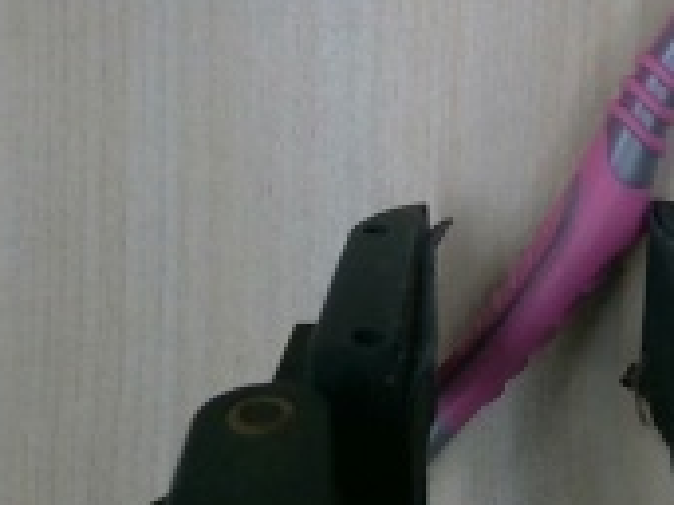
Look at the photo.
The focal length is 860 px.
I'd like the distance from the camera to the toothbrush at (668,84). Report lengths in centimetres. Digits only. 10
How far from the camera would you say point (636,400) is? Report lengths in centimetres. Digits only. 11
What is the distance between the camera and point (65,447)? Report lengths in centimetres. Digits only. 13
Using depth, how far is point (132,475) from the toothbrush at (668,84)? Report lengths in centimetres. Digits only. 9
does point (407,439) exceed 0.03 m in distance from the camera Yes
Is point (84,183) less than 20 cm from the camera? Yes
